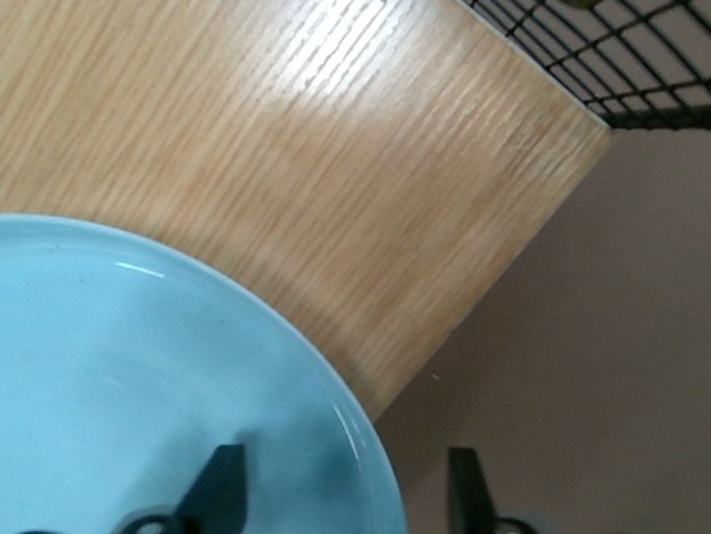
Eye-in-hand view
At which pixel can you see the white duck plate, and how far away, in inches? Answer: Not in this picture
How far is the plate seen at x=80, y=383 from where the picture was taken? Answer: 6.6 inches
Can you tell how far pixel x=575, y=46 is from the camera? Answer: 11.5 inches
